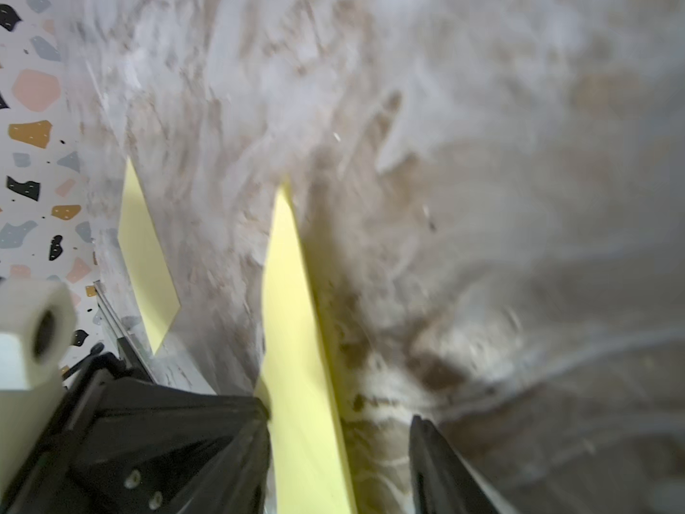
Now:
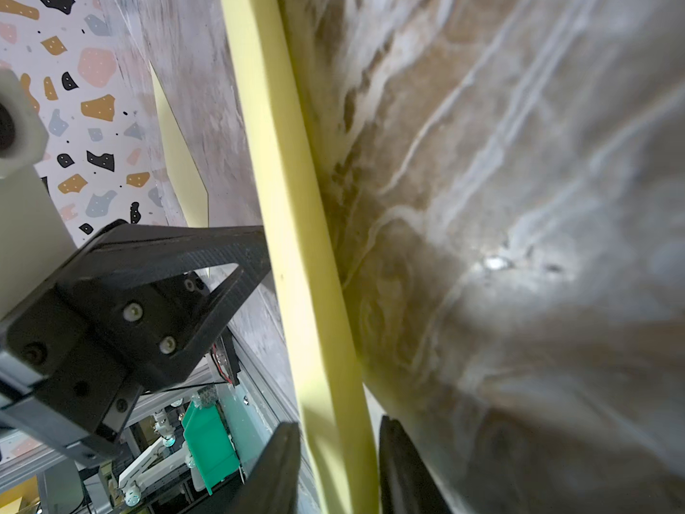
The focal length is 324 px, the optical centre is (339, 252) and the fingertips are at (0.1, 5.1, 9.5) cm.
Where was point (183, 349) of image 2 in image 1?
[168, 503]
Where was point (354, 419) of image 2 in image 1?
out of view
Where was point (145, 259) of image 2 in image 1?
[155, 437]
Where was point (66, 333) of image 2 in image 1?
out of view
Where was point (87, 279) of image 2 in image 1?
[102, 461]
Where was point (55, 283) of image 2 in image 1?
[69, 464]
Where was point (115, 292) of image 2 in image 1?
[123, 468]
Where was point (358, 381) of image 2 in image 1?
out of view
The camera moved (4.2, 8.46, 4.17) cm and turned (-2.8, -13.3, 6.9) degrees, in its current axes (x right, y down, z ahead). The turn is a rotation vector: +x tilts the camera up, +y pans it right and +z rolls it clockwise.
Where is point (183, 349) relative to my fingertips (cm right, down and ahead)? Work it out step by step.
Same point in image 1: (168, 503)
Lens distortion: small, but non-square pixels can throw off triangulation
Estimated depth ≈ 15.0 cm
Right of the camera ≈ -7.3 cm
Down from the camera ≈ 4.2 cm
From the fingertips = (right, down, depth) - fingertips = (-7.3, 4.2, 15.0) - (0.1, 5.1, 9.5) = (-7.4, -0.9, 5.5) cm
Would closing now pinch that exact spot? no
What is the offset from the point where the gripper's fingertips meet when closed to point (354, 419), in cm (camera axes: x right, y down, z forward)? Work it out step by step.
Same point in image 1: out of view, so can't triangulate
Estimated depth ≈ 8.5 cm
Right of the camera ≈ 0.4 cm
Down from the camera ≈ 4.1 cm
From the fingertips = (right, down, depth) - fingertips = (0.4, 4.1, 8.5) - (0.1, 5.1, 9.5) = (0.3, -1.0, -1.0) cm
Would closing now pinch that exact spot? maybe
